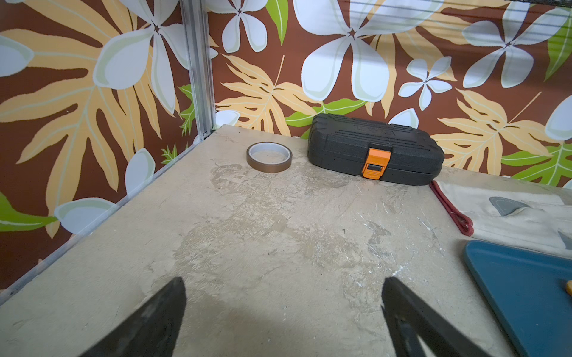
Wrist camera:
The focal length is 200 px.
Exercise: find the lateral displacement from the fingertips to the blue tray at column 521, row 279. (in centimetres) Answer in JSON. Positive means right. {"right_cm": 28.4}
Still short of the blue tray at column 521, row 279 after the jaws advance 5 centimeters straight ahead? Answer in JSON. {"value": true}
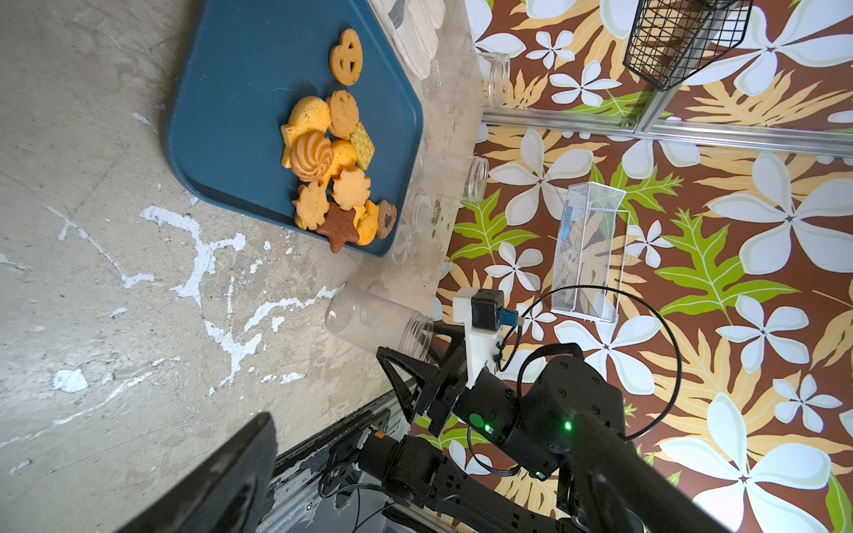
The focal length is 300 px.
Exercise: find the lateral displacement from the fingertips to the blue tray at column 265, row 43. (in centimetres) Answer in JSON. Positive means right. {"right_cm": -11.7}
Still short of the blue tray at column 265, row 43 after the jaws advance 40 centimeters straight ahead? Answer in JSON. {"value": false}
